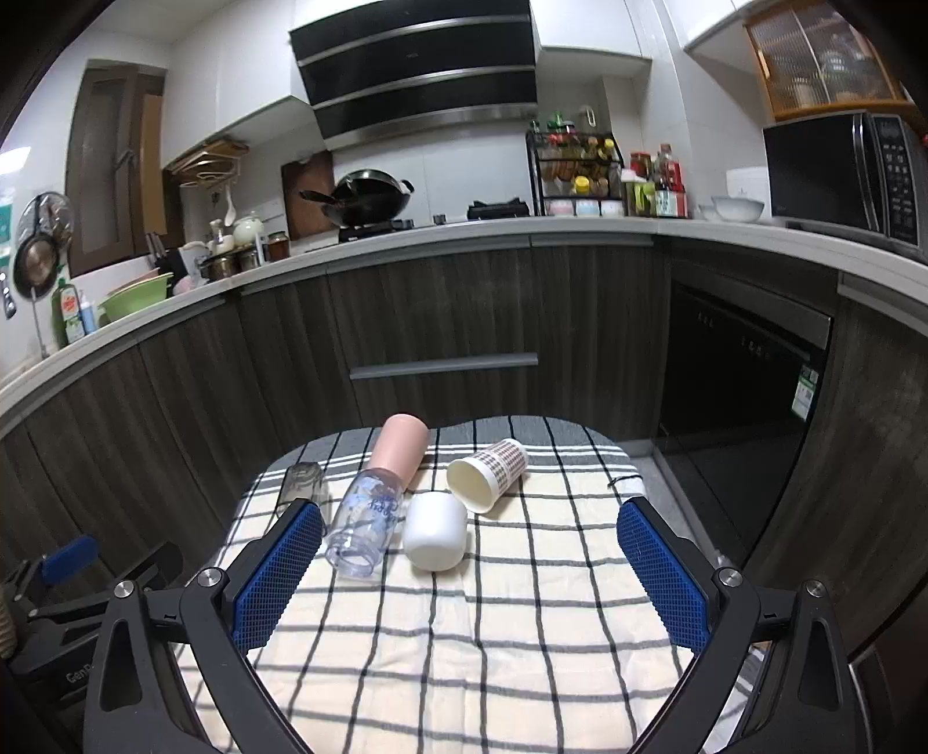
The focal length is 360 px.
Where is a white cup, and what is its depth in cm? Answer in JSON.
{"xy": [478, 477], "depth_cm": 40.3}
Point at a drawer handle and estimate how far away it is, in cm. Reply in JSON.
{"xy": [494, 359], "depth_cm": 104.5}
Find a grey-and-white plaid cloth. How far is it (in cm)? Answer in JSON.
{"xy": [539, 645], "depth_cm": 25.7}
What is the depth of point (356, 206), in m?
1.020
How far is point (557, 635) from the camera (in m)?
0.263
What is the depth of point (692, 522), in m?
0.815
